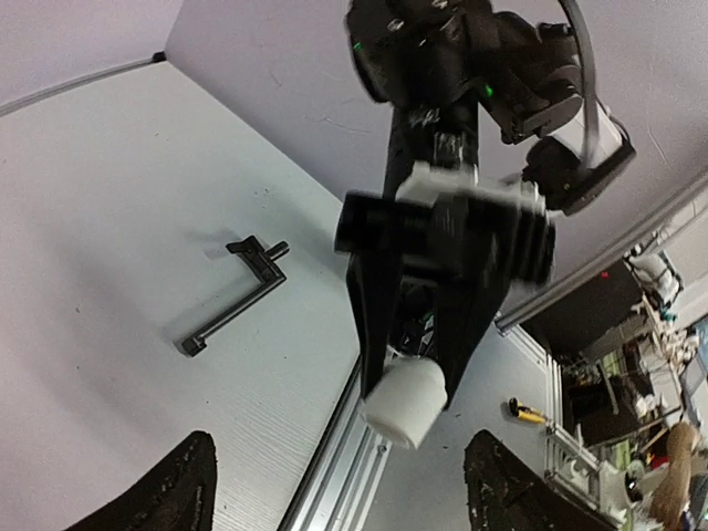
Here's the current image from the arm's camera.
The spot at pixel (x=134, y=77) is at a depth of 63 cm.
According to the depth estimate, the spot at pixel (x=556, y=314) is 140 cm from the camera.
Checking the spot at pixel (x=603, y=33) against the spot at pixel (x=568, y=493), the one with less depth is the spot at pixel (x=603, y=33).
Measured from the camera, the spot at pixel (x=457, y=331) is 18 cm away.
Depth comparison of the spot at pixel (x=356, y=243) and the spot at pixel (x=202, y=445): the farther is the spot at pixel (x=356, y=243).
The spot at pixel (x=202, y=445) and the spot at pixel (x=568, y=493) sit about 90 cm from each other.
